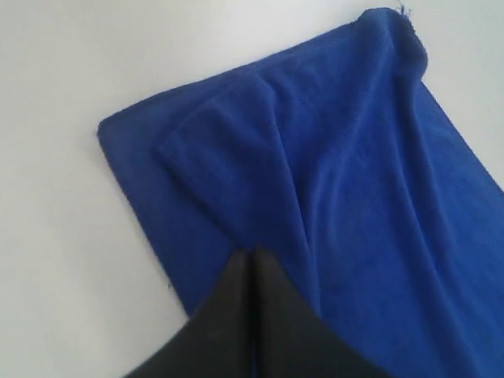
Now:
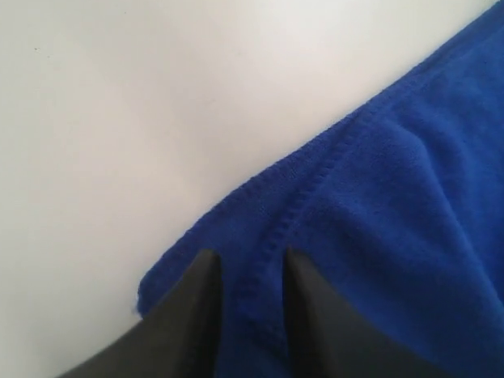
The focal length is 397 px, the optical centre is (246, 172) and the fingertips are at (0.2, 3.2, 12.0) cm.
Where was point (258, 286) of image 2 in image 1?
[166, 139]
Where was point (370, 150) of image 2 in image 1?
[242, 87]
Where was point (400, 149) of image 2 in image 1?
[258, 89]
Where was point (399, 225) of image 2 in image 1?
[247, 125]
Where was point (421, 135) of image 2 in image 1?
[273, 87]
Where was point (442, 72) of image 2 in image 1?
[296, 56]
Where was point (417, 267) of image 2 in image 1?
[252, 143]
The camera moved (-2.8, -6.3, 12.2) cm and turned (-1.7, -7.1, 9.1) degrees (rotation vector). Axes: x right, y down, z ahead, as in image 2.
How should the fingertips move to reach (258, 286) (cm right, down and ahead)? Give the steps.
Same point in image 1: (166, 139)
Lens distortion: small
With the camera's turn undone = (166, 139) rotated by (1.7, 7.1, -9.1) degrees = (211, 137)
Parallax in y = 137 − 286 = -149 px
Pixels from centre = 137 − 172 = -35 px
Depth = (focal length × move down − pixels from centre × move ahead) / parallax = (397 × (-6.3) − (-35) × 12.2) / (-149) = (-2501.1 − (-427)) / (-149) = -2074.1 / (-149) = 13.9 cm
Right of the camera = (x − centre x) × depth / focal length = (258 − 246) × 13.9 / 397 = 0.4 cm
Down from the camera = (y − centre y) × depth / focal length = (286 − 172) × 13.9 / 397 = 4.0 cm
Offset = (right, down, depth) − fingertips = (0.4, 4.0, 13.9) − (0.2, 3.2, 12.0) = (0.2, 0.8, 1.9) cm
If I closed now, would that point be between the fingertips? no
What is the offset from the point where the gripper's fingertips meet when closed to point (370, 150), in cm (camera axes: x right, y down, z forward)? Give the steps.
Same point in image 1: (242, 87)
Lens distortion: small
With the camera's turn undone = (242, 87) rotated by (1.7, 7.1, -9.1) degrees = (277, 72)
Parallax in x = 277 − 370 = -93 px
Pixels from centre = 277 − 246 = 31 px
Depth = (focal length × move right − pixels from centre × move ahead) / parallax = (397 × (-2.8) − 31 × 12.2) / (-93) = (-1111.6 − 378.2) / (-93) = -1489.8 / (-93) = 16.0 cm
Right of the camera = (x − centre x) × depth / focal length = (370 − 246) × 16.0 / 397 = 5.0 cm
Down from the camera = (y − centre y) × depth / focal length = (150 − 172) × 16.0 / 397 = -0.9 cm
Offset = (right, down, depth) − fingertips = (5.0, -0.9, 16.0) − (0.2, 3.2, 12.0) = (4.8, -4.1, 4.0) cm
If I closed now, would that point be between the fingertips? no
